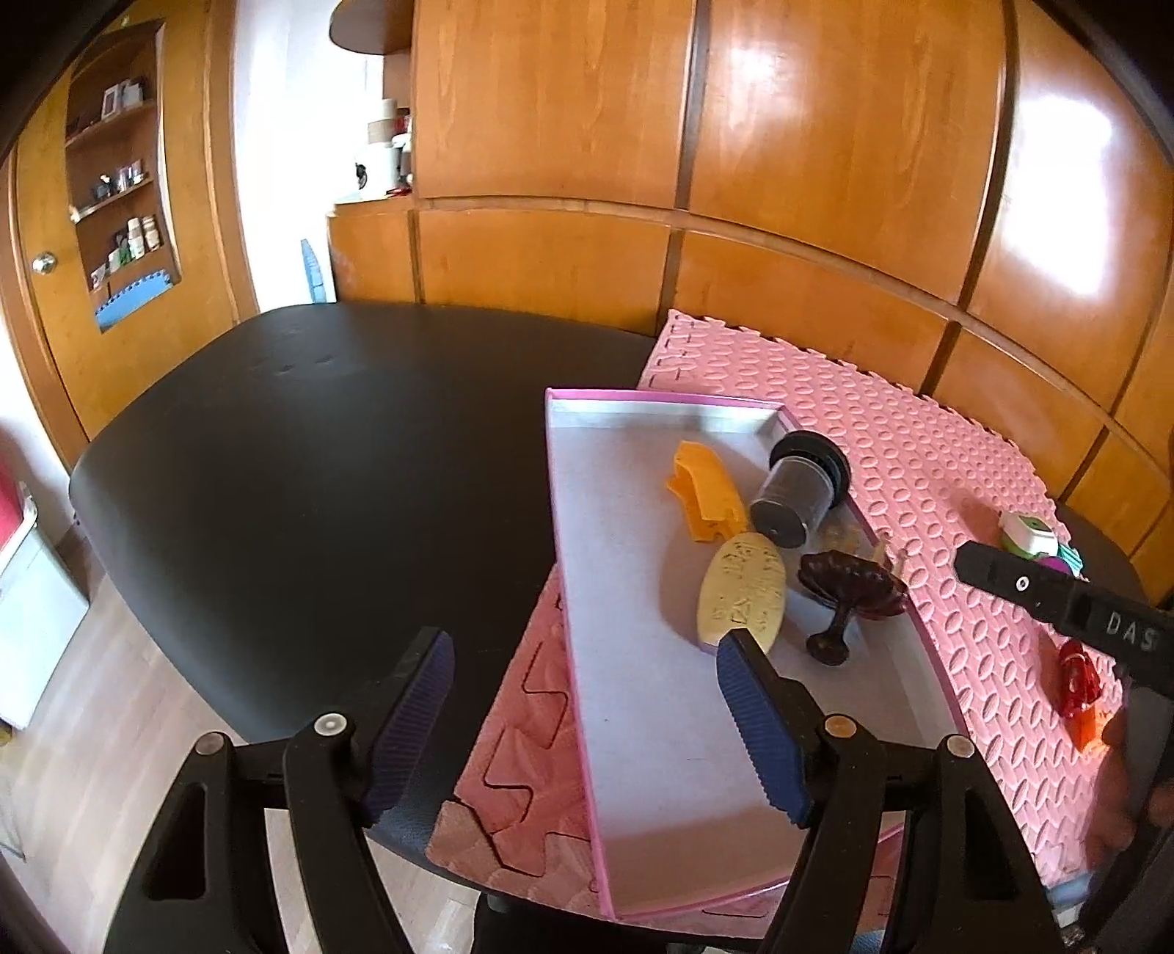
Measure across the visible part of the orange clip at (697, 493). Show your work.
Actual size ≈ 3.4 cm
Edges: (679, 503), (730, 478)
Apparent size = sqrt((730 - 679)^2 + (503 - 478)^2) = 57 px
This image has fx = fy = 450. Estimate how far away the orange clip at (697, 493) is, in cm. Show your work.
Depth = focal length * actual size / apparent size = 450 * 3.4 / 57 = 26.8 cm
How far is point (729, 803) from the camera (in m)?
0.15
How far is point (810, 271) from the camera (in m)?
0.43
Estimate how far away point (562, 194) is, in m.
0.47
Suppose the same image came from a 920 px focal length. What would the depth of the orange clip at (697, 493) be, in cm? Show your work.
Depth = focal length * actual size / apparent size = 920 * 3.4 / 57 = 54.9 cm
